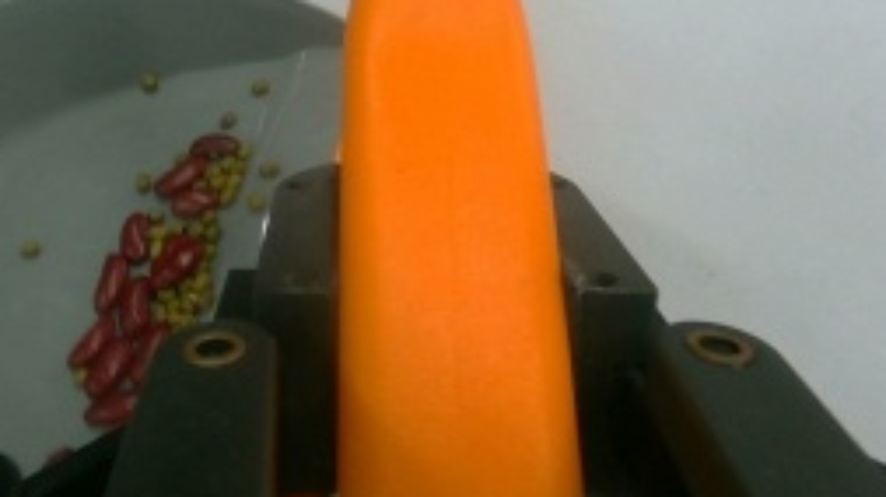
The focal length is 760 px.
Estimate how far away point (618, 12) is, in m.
0.245
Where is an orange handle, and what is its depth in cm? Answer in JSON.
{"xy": [460, 456], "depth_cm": 7.0}
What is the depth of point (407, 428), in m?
0.071
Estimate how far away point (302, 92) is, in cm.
24.2
